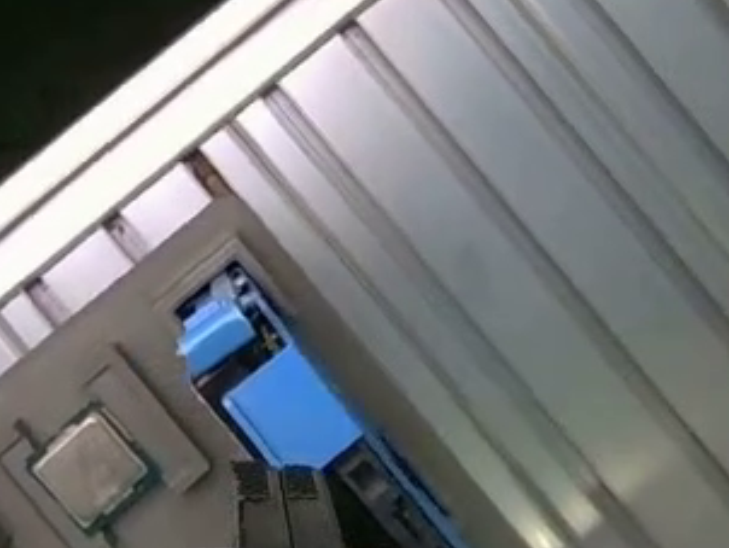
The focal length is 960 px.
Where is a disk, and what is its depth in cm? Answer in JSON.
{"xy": [286, 399], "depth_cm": 21.4}
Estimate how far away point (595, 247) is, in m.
0.375
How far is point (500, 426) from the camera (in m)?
0.371
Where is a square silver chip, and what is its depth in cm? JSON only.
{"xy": [92, 462], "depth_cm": 34.9}
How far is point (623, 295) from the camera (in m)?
0.374
